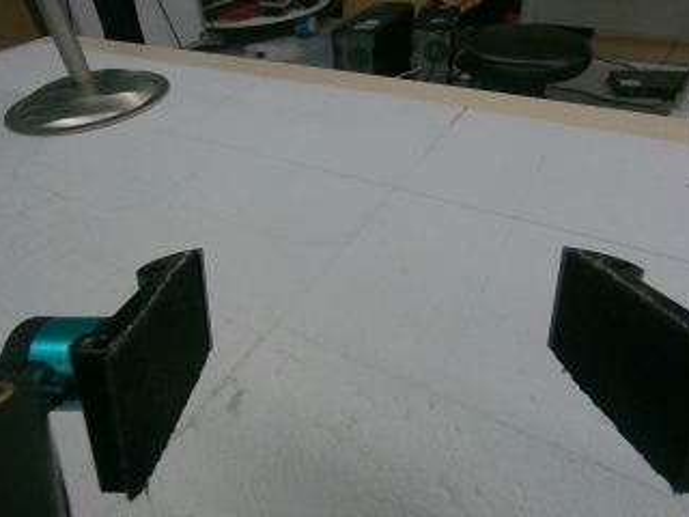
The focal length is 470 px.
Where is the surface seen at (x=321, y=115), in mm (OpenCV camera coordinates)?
(-19, -116, 378)

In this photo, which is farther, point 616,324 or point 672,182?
point 672,182

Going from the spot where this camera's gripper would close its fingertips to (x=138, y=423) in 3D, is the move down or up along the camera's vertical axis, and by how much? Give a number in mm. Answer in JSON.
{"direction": "down", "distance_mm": 17}

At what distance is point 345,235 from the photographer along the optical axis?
253mm

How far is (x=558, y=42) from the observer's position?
1.07m

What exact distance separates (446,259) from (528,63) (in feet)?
3.05

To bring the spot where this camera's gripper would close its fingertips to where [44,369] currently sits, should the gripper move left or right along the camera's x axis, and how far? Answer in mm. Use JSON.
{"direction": "left", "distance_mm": 52}

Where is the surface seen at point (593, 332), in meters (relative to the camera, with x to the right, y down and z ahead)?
(0.047, 0.014, 0.090)

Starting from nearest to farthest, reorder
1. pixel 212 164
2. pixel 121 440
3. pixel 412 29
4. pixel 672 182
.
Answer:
pixel 121 440
pixel 672 182
pixel 212 164
pixel 412 29

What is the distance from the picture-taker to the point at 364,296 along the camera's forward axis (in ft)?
0.71

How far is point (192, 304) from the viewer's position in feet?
0.32

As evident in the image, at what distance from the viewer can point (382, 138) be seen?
0.34 meters

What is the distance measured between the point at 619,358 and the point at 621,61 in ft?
8.53

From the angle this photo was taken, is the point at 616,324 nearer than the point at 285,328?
Yes

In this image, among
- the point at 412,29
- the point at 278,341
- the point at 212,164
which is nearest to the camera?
the point at 278,341

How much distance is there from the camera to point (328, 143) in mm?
337

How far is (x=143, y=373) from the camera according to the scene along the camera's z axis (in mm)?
74

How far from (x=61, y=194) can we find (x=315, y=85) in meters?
0.24

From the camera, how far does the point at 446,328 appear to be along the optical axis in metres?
0.20

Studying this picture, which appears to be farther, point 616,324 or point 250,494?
point 250,494

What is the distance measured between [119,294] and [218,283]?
0.163 feet

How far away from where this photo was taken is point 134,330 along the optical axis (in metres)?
0.07

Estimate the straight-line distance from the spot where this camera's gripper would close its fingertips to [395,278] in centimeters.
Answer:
11.5

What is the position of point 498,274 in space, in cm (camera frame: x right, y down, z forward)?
(7.3, 0.8, 22.4)

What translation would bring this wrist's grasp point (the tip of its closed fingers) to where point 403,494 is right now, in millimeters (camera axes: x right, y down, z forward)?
(13, 66, 36)
